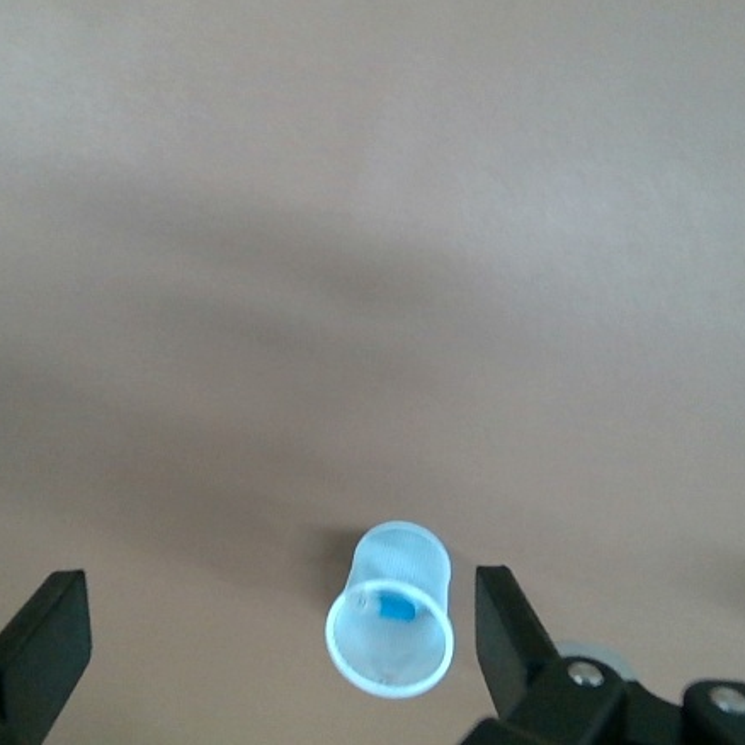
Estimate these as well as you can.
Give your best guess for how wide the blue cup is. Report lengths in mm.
around 85 mm
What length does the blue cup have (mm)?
around 131 mm
